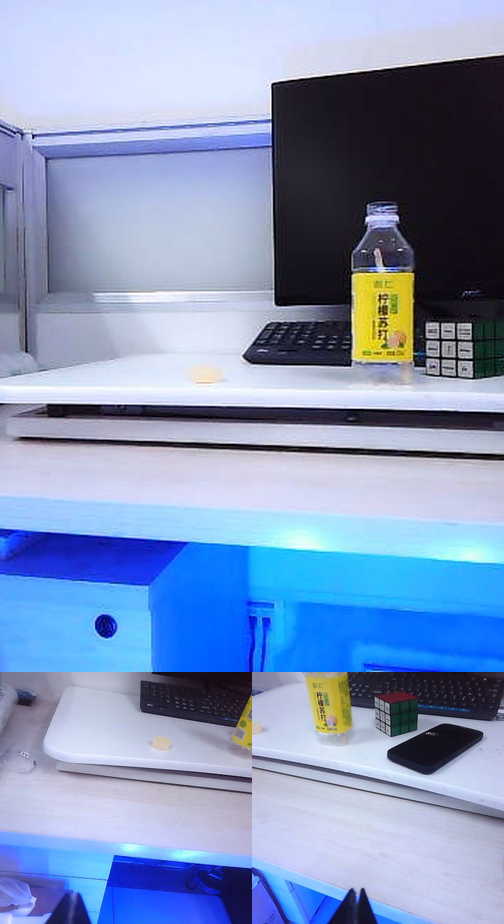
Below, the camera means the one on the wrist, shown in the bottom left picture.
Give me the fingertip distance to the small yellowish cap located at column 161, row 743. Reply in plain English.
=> 41.9 centimetres from the fingertips.
